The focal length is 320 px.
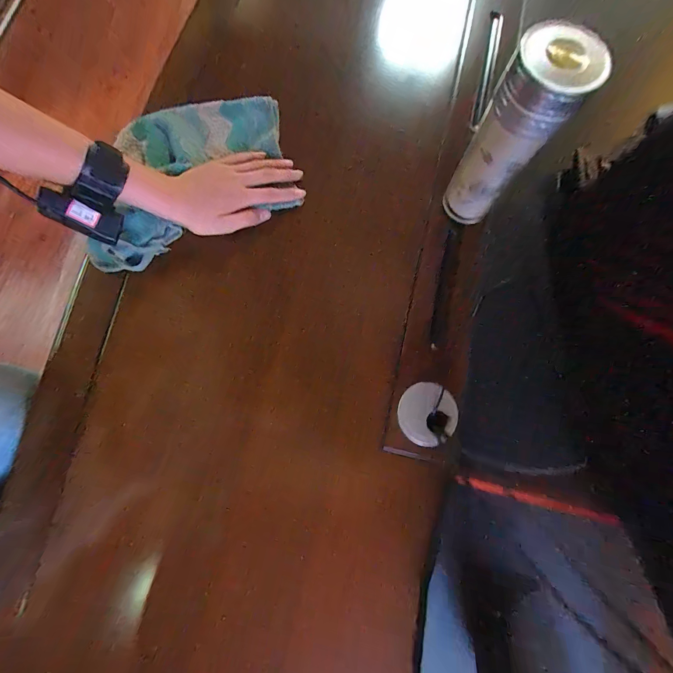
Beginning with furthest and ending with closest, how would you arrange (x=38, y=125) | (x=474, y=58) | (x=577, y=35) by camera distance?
(x=474, y=58)
(x=38, y=125)
(x=577, y=35)

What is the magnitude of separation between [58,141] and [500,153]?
1.388 ft

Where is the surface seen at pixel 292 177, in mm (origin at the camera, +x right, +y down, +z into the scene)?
(-58, -206, 415)

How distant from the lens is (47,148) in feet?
0.986

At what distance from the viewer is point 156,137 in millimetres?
409

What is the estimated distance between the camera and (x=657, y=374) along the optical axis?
366 millimetres

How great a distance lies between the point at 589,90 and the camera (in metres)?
0.248

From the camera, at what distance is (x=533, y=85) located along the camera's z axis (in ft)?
0.814

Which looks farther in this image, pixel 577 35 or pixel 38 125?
pixel 38 125

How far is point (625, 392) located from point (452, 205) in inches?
12.28

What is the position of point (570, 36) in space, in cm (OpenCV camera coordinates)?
(18.4, -23.6, 25.1)

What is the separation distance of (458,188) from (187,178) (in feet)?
1.058

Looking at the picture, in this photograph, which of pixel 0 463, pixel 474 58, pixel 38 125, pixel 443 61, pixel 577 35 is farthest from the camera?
pixel 443 61

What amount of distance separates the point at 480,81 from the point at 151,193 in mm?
717

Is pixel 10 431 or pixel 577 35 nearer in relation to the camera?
pixel 577 35

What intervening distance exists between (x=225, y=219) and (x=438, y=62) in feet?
2.667

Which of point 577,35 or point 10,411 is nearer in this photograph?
point 577,35

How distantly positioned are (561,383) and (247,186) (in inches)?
18.96

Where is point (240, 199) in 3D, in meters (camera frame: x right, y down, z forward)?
(-0.115, -0.165, 0.383)

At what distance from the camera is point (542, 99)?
253 millimetres

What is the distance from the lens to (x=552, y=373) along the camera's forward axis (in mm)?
437

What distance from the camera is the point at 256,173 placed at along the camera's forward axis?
15.42 inches

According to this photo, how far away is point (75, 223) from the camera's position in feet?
1.077
